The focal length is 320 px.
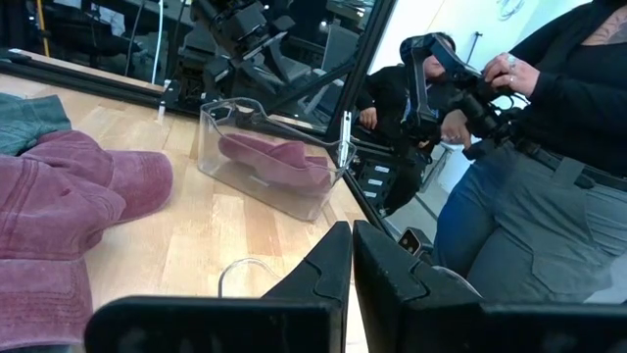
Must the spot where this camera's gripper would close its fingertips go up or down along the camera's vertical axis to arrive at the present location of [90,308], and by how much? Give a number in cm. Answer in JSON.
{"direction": "down", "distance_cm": 8.6}

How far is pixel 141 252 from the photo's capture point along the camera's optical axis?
361 mm

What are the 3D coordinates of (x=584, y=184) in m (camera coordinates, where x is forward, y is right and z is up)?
(0.651, 0.557, -0.011)

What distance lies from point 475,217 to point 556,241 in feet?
0.642

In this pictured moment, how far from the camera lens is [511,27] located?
2978 millimetres

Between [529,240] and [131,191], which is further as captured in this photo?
[529,240]

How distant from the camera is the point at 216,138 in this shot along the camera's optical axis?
1.723 ft

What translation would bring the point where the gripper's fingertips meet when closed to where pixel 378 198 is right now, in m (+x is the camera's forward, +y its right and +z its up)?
(0.885, 0.186, -0.040)

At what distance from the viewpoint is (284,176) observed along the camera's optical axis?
0.502m

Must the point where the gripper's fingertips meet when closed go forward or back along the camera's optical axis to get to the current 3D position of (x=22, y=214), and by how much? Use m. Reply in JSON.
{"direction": "forward", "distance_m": 0.154}

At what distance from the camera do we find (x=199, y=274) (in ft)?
1.191

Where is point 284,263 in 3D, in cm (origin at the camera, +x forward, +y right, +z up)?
(42.8, -4.2, -11.2)

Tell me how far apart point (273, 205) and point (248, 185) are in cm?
5.5

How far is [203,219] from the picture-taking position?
44.8 cm

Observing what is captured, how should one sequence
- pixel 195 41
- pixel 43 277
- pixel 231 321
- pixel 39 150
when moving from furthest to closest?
pixel 195 41 > pixel 39 150 > pixel 43 277 > pixel 231 321

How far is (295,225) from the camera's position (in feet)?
1.687

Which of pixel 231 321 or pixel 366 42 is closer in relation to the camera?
pixel 231 321

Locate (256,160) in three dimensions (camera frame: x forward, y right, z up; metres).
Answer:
(0.507, -0.096, 0.031)

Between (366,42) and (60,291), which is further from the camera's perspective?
(366,42)

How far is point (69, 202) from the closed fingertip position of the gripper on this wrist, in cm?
30.8

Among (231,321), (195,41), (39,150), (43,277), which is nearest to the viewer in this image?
(231,321)

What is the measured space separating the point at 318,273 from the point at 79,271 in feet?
0.940

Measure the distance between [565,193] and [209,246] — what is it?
0.725 m

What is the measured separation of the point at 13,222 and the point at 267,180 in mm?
315

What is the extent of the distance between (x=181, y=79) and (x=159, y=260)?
48.7 centimetres

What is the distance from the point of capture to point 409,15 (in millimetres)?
2948

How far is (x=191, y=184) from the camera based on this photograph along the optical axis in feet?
1.676
